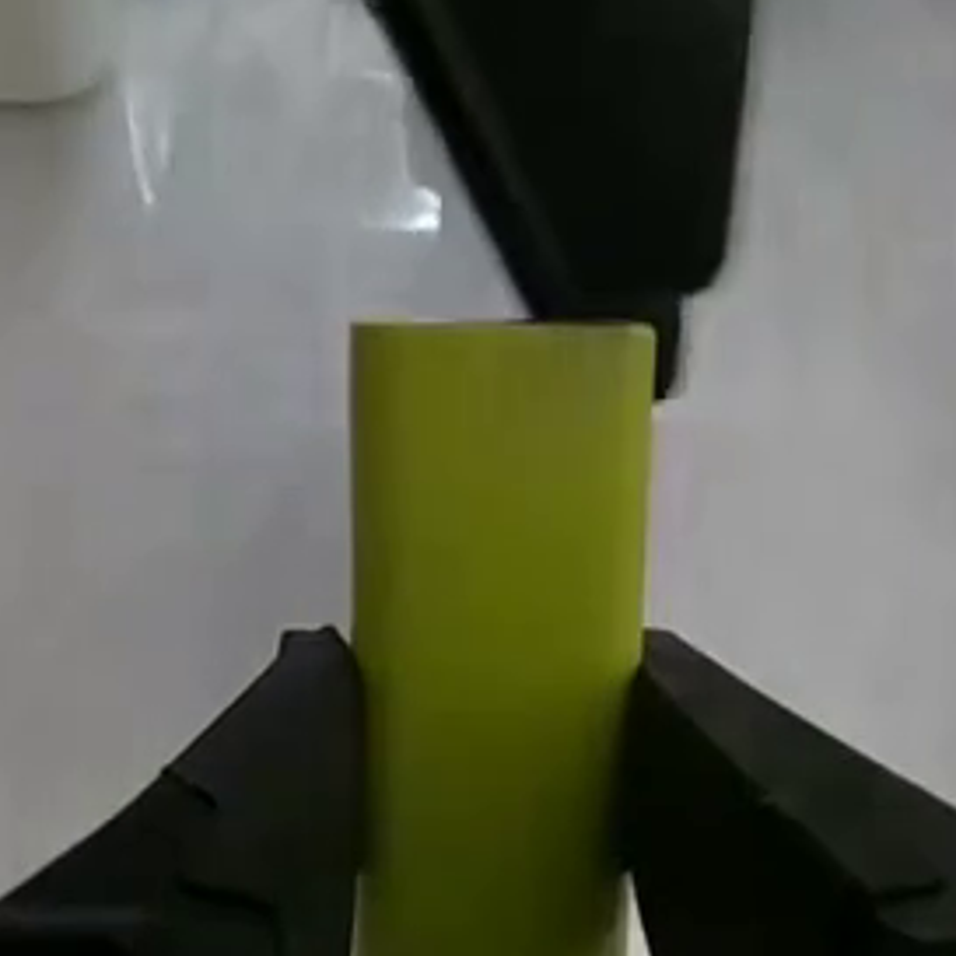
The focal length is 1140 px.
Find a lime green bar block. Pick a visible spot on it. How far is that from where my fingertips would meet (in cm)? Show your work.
Where the fingertips would meet: pixel (469, 694), depth: about 10.9 cm
Lime green bar block: pixel (502, 411), depth: about 8.7 cm
Forward = object depth - fingertip depth = 8.7 - 10.9 = -2.2 cm
Right of the fingertips: about 0.0 cm
Down from the fingertips: about -2.5 cm
Straight-line distance = sqrt(forward^2 + right^2 + down^2) = sqrt((-2.2)^2 + 0.0^2 + (-2.5)^2) = 3.3 cm
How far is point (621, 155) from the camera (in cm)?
8.4
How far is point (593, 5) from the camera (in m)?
0.08
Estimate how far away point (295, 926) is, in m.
0.07
